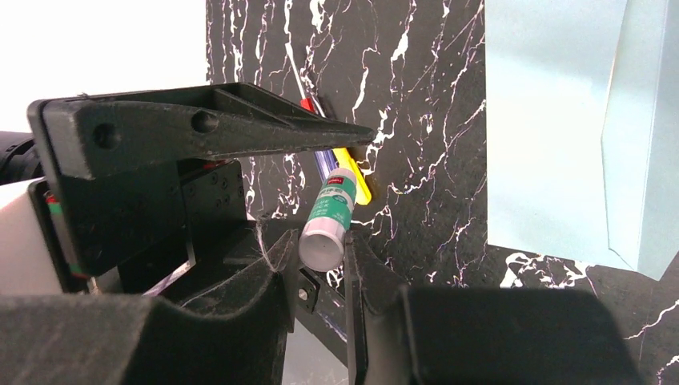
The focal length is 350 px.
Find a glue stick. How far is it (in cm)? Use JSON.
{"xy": [321, 240], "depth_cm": 14.1}
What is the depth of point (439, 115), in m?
0.334
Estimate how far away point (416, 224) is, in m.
0.387
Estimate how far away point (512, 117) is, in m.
0.287
